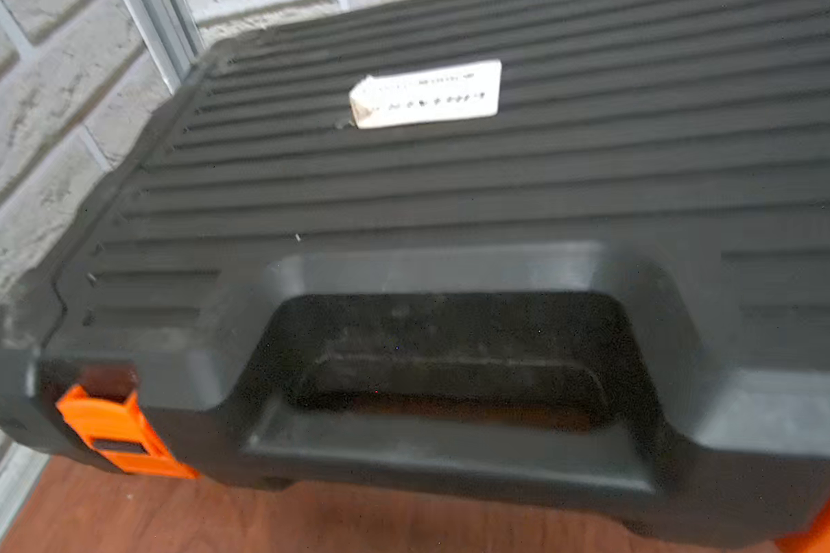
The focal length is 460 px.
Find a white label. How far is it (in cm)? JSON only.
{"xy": [445, 94], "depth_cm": 19.2}
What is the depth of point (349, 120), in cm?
20.3
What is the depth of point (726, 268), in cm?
11.8
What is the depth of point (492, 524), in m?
0.163
